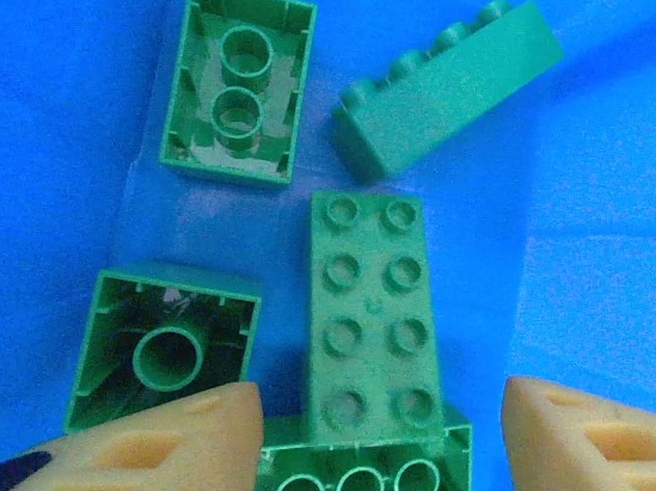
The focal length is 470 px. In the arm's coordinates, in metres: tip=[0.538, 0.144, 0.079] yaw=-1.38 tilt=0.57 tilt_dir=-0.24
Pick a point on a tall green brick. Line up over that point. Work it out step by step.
Tall green brick: at (374, 375)
Where the gripper would land: (364, 382)
Gap right in the picture ≈ 0.002 m
Gap up in the picture ≈ 0.002 m
Picture right, in the arm's axes = (cos(yaw), sin(yaw)) = (cos(-1.38), sin(-1.38)) = (0.190, -0.982)
Picture up, in the arm's axes = (-sin(yaw), cos(yaw)) = (0.982, 0.190)
Move = gap right × picture right + gap up × picture up = 0.002 × (0.190, -0.982) + 0.002 × (0.982, 0.190) = (0.002, -0.002) m
Target = tip + move = (0.538, 0.144) + (0.002, -0.002) = (0.540, 0.142) m
Distance to move = √(0.002² + (-0.002)²) = 0.003 m
Lined up to begin with (within 0.02 m)? 0.003 < 0.02, so yes
